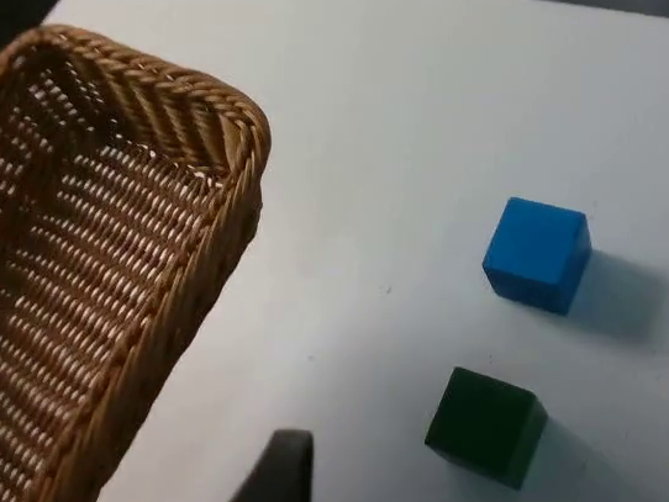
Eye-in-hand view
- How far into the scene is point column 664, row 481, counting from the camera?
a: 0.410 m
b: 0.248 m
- a
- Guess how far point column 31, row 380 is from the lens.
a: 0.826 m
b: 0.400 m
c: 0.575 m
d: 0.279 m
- b
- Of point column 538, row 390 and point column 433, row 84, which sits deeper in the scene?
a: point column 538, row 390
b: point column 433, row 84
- b
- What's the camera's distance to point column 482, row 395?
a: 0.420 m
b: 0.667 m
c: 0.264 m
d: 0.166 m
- a
